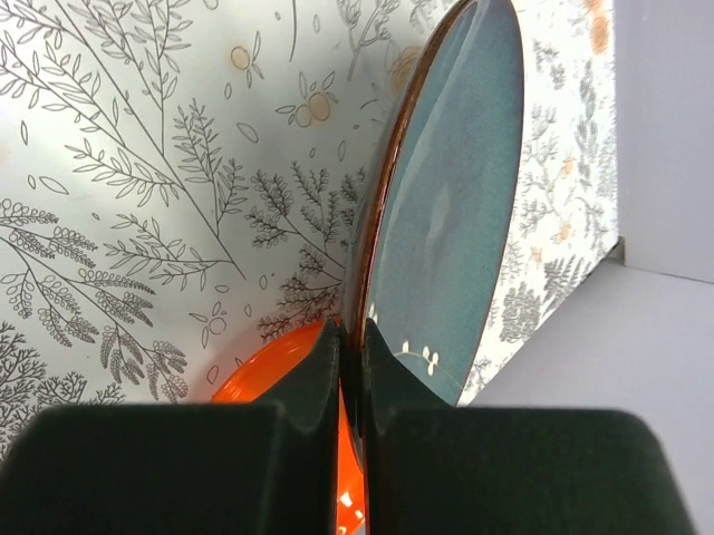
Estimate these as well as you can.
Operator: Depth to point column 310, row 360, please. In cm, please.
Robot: around 10.4 centimetres
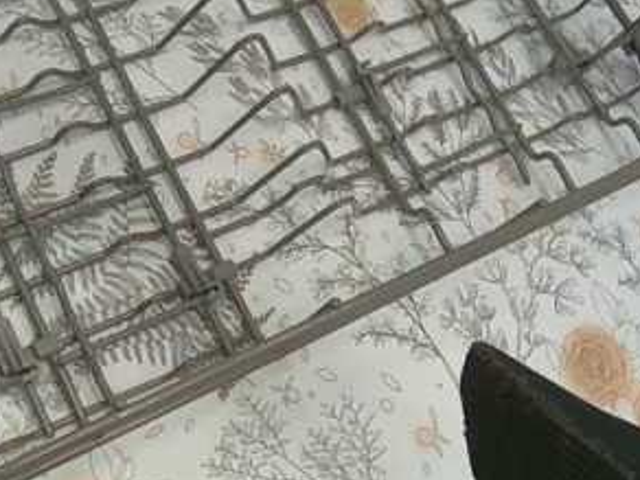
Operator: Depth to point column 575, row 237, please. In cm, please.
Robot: around 46.5 centimetres
